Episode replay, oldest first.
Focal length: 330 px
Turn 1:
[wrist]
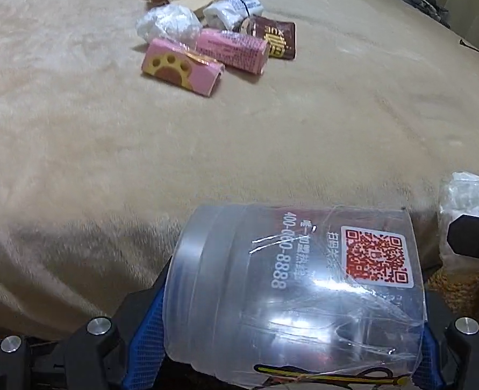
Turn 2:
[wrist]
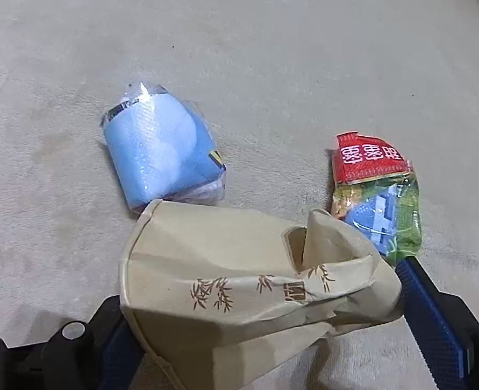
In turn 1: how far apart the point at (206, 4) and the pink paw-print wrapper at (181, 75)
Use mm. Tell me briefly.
About 162 mm apart.
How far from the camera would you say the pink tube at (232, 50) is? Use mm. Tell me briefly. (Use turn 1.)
Approximately 265 mm.
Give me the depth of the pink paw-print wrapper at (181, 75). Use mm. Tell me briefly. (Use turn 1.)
Approximately 235 mm.
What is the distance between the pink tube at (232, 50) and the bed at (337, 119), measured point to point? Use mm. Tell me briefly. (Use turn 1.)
Best guess: 110 mm.
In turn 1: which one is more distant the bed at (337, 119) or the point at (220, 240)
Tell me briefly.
The bed at (337, 119) is the farther one.
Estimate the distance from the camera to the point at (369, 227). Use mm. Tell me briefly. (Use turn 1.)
The camera is 90 mm from the point at (369, 227).
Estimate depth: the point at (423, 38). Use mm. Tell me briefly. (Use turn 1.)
601 mm from the camera.
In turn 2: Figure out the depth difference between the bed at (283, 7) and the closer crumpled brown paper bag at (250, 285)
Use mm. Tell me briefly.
The bed at (283, 7) is 157 mm farther back.
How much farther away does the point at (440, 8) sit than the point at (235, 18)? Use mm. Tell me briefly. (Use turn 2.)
149 mm behind.
